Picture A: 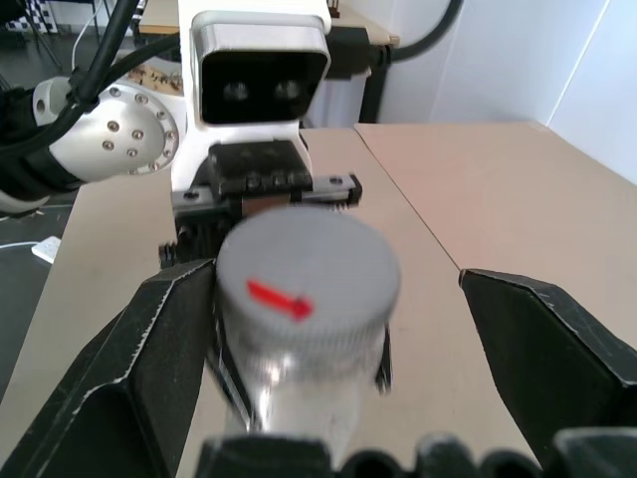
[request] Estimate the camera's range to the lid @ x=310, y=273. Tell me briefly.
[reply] Its depth is about 9.5 centimeters.
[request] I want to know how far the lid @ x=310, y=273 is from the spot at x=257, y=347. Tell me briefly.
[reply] ~2.1 centimeters
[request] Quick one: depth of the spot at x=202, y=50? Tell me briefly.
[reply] I'd say 11.1 centimeters.
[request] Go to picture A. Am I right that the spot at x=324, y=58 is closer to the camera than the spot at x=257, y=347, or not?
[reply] No
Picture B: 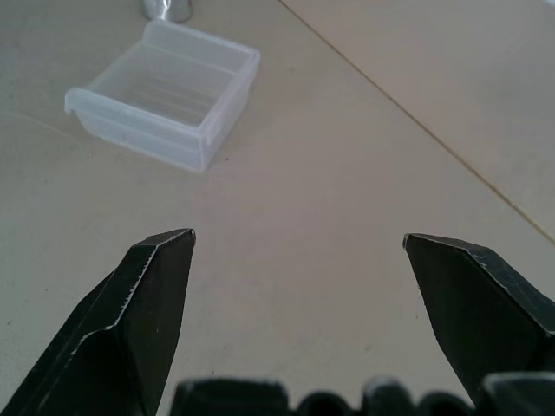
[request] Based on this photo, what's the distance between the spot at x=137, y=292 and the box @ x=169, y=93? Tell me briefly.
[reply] Close to 25.5 centimeters.
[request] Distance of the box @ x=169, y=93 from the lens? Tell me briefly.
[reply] Maybe 28.5 centimeters.
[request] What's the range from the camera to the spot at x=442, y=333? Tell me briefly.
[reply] Its depth is about 8.5 centimeters.
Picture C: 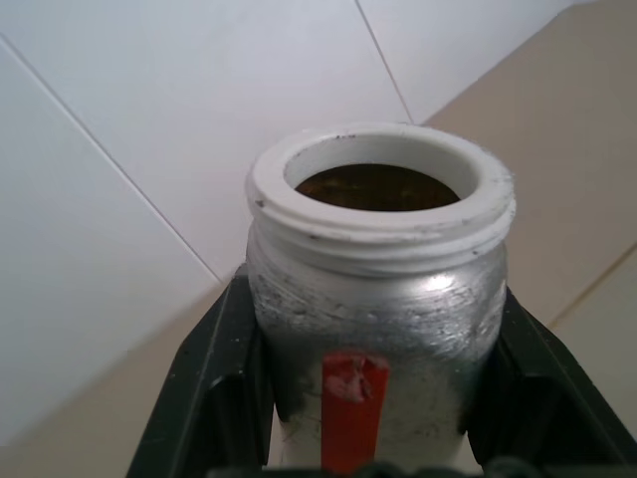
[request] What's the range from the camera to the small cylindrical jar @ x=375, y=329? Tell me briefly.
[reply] Close to 5.6 centimeters.
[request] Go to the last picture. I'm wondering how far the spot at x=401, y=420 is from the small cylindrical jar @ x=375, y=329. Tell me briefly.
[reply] Roughly 2.0 centimeters.
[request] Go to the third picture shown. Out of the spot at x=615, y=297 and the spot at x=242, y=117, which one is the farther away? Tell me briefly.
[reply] It's the spot at x=242, y=117.
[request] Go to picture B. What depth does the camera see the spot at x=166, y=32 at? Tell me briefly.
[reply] Looks like 26.7 centimeters.
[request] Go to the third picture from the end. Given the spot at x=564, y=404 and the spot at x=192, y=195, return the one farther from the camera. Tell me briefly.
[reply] The spot at x=192, y=195 is the more distant one.
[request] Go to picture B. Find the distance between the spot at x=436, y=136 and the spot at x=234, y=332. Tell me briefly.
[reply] It comes to 24.5 centimeters.
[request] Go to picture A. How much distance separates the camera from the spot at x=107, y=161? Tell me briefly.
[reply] That's 21.3 centimeters.
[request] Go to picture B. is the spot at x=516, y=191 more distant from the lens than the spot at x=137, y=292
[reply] Yes
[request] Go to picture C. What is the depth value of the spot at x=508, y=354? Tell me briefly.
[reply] The spot at x=508, y=354 sits about 6.3 centimeters away.
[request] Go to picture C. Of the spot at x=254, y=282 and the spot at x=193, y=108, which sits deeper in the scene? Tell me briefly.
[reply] The spot at x=193, y=108 is deeper.
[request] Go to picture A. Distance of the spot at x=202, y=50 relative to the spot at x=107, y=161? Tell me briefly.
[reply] They're about 13.1 centimeters apart.
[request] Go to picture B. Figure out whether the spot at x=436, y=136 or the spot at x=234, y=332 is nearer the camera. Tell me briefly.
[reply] I'd say the spot at x=234, y=332.
